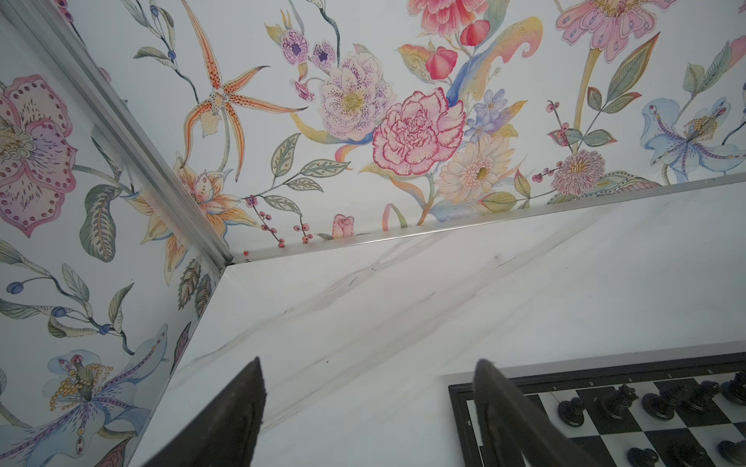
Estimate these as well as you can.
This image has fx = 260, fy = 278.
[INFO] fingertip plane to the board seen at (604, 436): 2.6 in
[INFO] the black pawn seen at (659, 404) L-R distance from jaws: right 10.2 in
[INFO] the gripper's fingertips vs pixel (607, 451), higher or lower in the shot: higher
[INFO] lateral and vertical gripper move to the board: right 8.3 in, down 6.8 in
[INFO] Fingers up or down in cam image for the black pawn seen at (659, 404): down
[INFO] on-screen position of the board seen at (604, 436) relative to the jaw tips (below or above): below
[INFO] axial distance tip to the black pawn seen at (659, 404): 3.0 in
